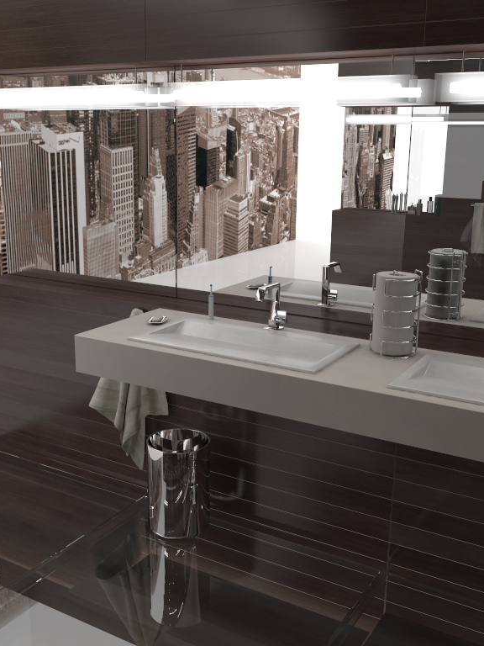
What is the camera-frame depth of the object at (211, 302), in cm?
274.6
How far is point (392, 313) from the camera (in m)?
2.26
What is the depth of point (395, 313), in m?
2.26
